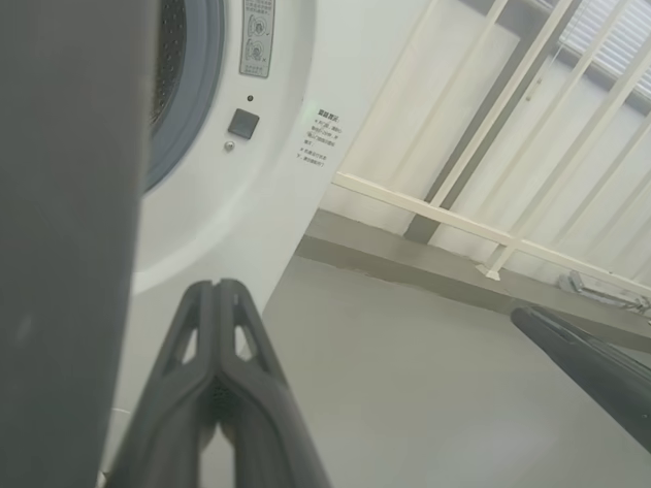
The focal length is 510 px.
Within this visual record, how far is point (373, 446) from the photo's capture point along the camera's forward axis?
0.88 metres

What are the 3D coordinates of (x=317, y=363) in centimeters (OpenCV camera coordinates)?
(-1.9, 23.5, 99.7)

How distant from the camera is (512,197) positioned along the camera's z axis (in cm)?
179.9

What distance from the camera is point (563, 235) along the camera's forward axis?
6.622 feet

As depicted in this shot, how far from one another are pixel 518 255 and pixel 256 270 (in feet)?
5.47

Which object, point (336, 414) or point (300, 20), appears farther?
point (336, 414)

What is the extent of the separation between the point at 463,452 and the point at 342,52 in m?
0.83

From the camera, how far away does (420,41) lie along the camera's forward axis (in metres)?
1.42

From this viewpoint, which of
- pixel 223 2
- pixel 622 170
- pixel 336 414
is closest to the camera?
pixel 223 2

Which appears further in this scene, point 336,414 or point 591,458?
point 591,458

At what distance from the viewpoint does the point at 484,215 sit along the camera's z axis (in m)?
1.80

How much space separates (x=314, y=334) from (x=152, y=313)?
0.66 m

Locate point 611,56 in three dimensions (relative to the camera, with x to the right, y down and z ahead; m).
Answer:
(0.857, -0.573, 1.692)

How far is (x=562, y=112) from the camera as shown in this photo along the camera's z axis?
1.71m

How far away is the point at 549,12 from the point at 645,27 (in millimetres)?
359

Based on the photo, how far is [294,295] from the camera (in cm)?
118.9

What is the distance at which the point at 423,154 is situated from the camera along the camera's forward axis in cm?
161.3

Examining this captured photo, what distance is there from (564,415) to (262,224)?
1.13 meters

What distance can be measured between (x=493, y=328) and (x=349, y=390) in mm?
744

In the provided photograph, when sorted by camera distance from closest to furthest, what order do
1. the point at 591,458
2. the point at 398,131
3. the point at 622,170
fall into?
the point at 591,458 < the point at 398,131 < the point at 622,170

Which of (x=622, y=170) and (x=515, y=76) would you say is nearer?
(x=515, y=76)

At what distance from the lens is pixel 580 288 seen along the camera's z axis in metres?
2.18

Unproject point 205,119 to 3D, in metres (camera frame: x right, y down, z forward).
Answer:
(-0.100, -0.104, 0.411)
